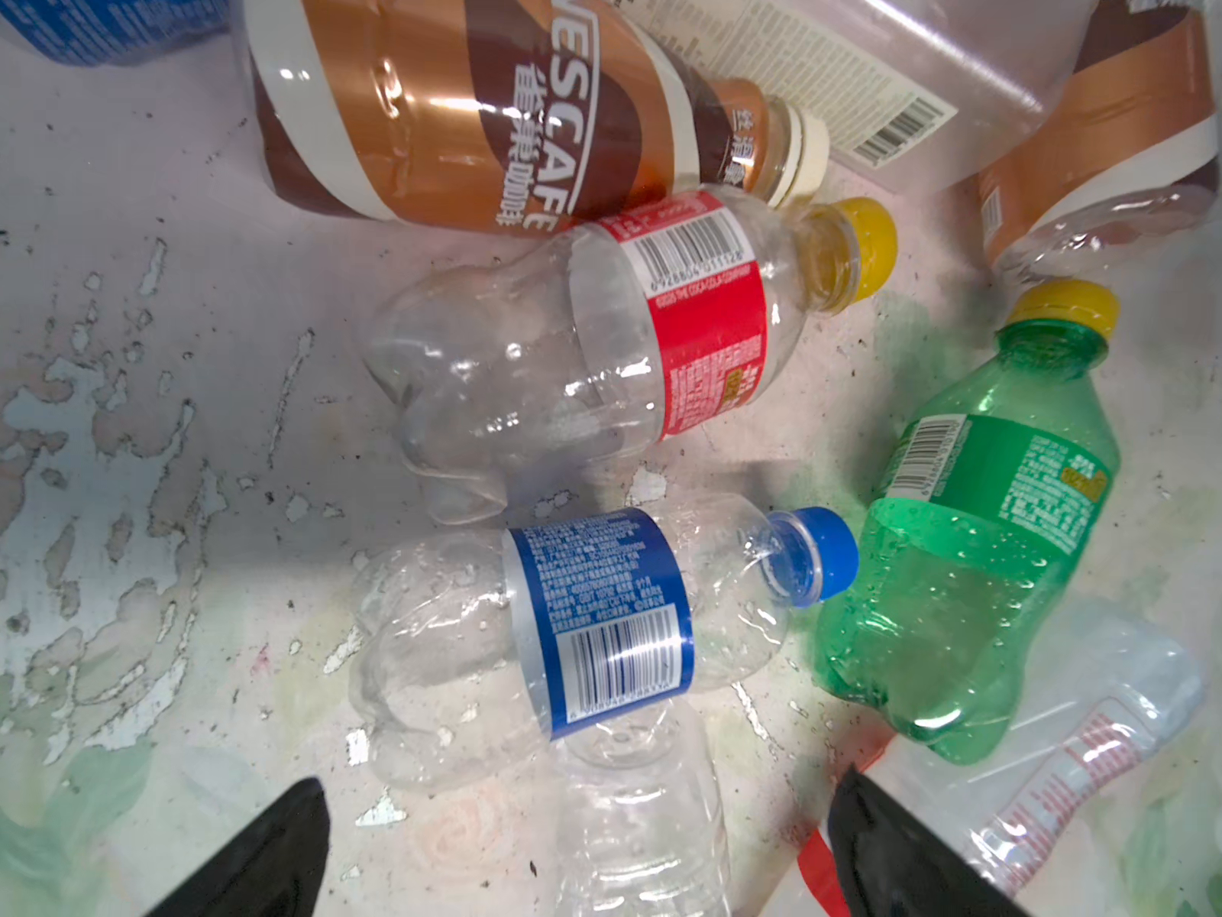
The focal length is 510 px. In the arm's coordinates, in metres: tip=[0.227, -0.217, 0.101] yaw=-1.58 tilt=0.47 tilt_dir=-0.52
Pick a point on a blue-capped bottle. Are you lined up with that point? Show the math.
Blue-capped bottle: pixel (542, 628)
Where the gripper would land: (534, 705)
Offset right in the image ≈ 0.002 m
Offset up in the image ≈ 0.018 m
Image right, in the arm's axes = (cos(yaw), sin(yaw)) = (cos(-1.58), sin(-1.58)) = (-0.009, -1.000)
Image up, in the arm's axes = (-sin(yaw), cos(yaw)) = (1.000, -0.009)
Move = offset right × image right + offset up × image up = 0.002 × (-0.009, -1.000) + 0.018 × (1.000, -0.009) = (0.018, -0.002) m
Goal = tip + move = (0.227, -0.217) + (0.018, -0.002) = (0.245, -0.219) m
Distance to move = √(0.018² + (-0.002)²) = 0.018 m
Lined up (within 0.02 m)? 0.018 < 0.02, so yes
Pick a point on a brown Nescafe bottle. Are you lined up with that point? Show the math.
Brown Nescafe bottle: pixel (491, 116)
Where the gripper would land: (534, 705)
Offset right in the image ≈ -0.010 m
Offset up in the image ≈ 0.133 m
Image right, in the arm's axes = (cos(yaw), sin(yaw)) = (cos(-1.58), sin(-1.58)) = (-0.009, -1.000)
Image up, in the arm's axes = (-sin(yaw), cos(yaw)) = (1.000, -0.009)
Move = offset right × image right + offset up × image up = -0.010 × (-0.009, -1.000) + 0.133 × (1.000, -0.009) = (0.133, 0.009) m
Goal = tip + move = (0.227, -0.217) + (0.133, 0.009) = (0.360, -0.208) m
Distance to move = √(0.133² + 0.009²) = 0.133 m
Lined up (within 0.02 m)? 0.133 ≥ 0.02, so no
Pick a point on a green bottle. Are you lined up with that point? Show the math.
Green bottle: pixel (1005, 463)
Where the gripper would land: (534, 705)
Offset right in the image ≈ 0.149 m
Offset up in the image ≈ 0.057 m
Image right, in the arm's axes = (cos(yaw), sin(yaw)) = (cos(-1.58), sin(-1.58)) = (-0.009, -1.000)
Image up, in the arm's axes = (-sin(yaw), cos(yaw)) = (1.000, -0.009)
Move = offset right × image right + offset up × image up = 0.149 × (-0.009, -1.000) + 0.057 × (1.000, -0.009) = (0.056, -0.150) m
Goal = tip + move = (0.227, -0.217) + (0.056, -0.150) = (0.283, -0.367) m
Distance to move = √(0.056² + (-0.150)²) = 0.160 m
Lined up (within 0.02 m)? 0.160 ≥ 0.02, so no
